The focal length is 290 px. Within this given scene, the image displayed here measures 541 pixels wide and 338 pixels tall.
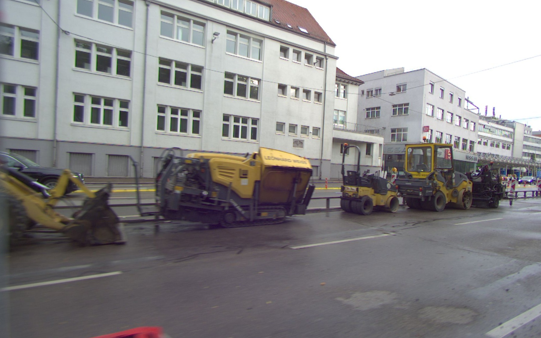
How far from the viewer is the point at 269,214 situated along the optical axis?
793cm

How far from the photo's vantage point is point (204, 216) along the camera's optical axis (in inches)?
276

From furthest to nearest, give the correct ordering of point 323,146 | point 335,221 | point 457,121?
point 457,121
point 323,146
point 335,221

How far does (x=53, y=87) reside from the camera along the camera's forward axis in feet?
68.1

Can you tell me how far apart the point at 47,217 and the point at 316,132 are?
94.9ft

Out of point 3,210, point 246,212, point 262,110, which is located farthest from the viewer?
point 262,110

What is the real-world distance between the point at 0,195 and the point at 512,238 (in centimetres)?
1019

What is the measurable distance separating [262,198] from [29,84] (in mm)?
21348

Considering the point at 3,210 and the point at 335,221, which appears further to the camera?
the point at 335,221

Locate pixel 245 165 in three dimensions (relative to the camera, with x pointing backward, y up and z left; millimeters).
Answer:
(-7480, 76, 641)

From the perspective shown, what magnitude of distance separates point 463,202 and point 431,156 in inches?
119

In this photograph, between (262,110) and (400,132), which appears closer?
(262,110)

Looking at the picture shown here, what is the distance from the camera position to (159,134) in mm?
24288

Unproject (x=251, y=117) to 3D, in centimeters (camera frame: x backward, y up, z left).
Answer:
(-2958, 501, 196)

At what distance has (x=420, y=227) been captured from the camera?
7656mm

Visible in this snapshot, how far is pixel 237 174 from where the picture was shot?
7289 mm

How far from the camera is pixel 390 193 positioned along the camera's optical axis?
1119 cm

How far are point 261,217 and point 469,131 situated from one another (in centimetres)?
6767

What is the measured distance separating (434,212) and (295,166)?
601 cm

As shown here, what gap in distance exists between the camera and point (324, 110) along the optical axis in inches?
1285

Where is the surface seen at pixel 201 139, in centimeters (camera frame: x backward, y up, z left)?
(-2599, 256, 611)

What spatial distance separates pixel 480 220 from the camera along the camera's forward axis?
8.85 metres

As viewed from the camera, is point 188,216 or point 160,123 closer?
point 188,216
